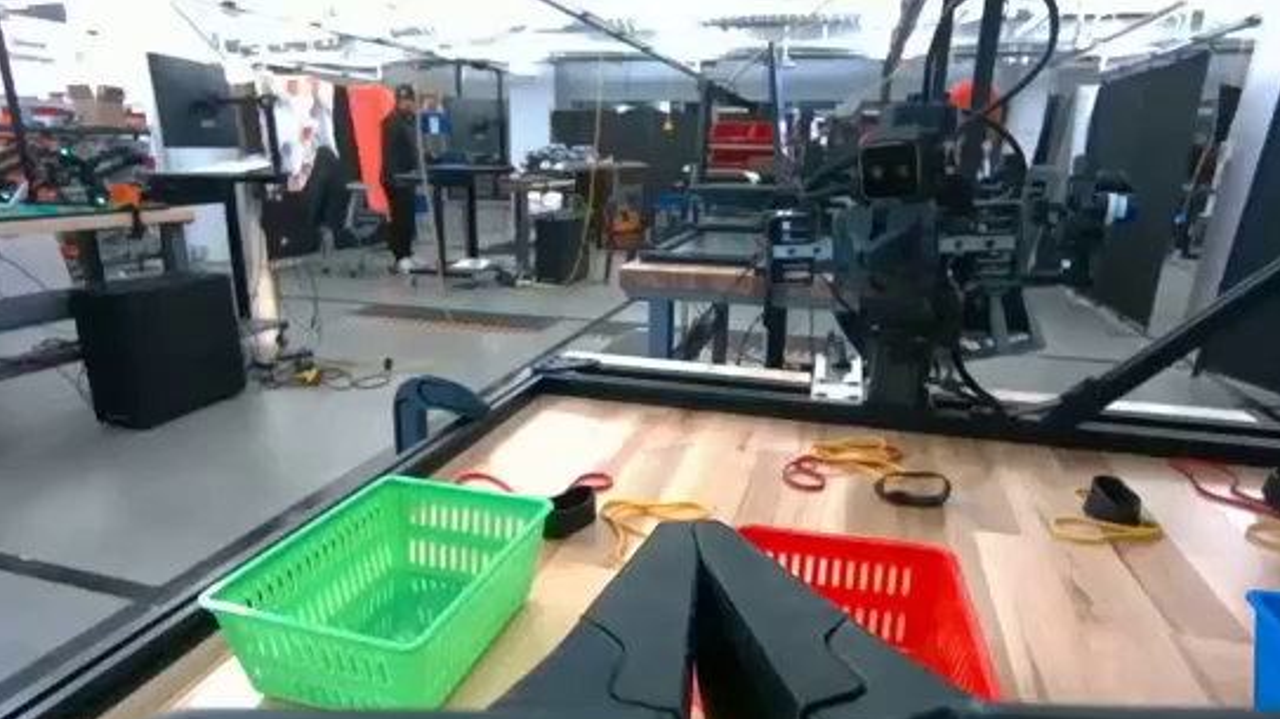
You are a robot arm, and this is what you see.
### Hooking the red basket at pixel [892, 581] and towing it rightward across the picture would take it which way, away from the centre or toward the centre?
Away from the centre

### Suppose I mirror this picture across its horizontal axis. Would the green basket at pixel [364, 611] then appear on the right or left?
Left

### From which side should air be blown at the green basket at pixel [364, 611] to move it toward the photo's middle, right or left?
Left

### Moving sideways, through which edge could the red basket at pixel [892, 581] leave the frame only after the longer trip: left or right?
Left

